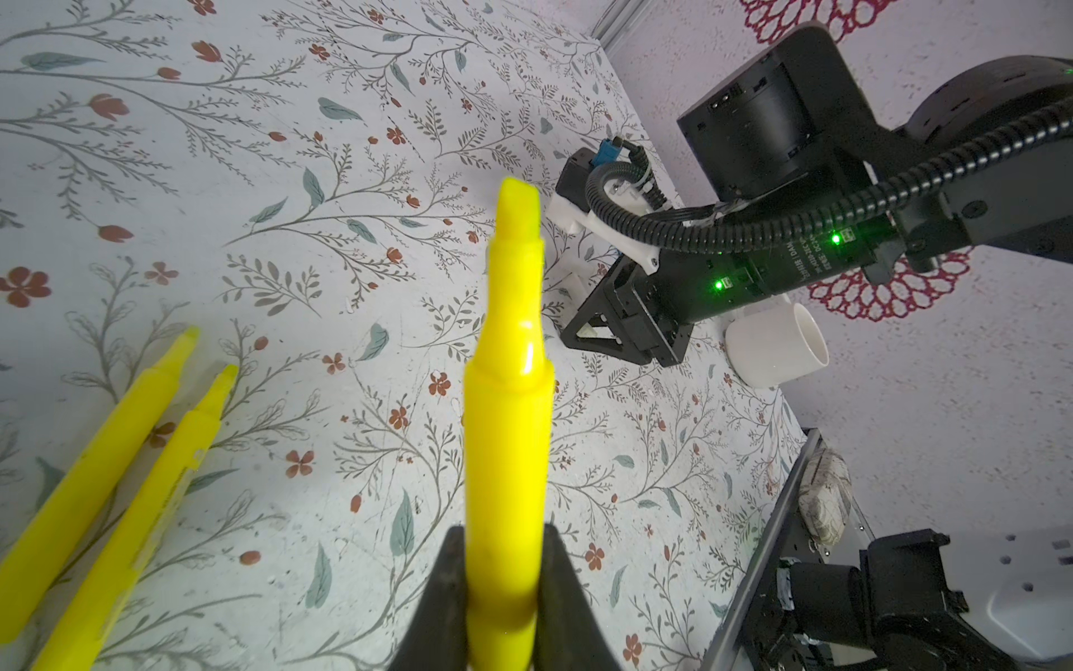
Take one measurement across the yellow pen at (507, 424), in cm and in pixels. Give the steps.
True size ~ 1.4 cm
Edge pixels: (463, 424), (551, 425)
Size in pixels = sqrt((551 - 463)**2 + (425 - 424)**2) = 88 px
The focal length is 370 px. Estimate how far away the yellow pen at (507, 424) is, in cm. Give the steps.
Depth = focal length * true size / size in pixels = 370 * 1.4 / 88 = 5.9 cm
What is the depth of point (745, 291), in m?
0.229
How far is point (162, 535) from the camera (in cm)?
15.2
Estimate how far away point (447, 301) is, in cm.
27.2
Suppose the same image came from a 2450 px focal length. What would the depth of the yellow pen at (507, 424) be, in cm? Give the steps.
Depth = focal length * true size / size in pixels = 2450 * 1.4 / 88 = 39.0 cm
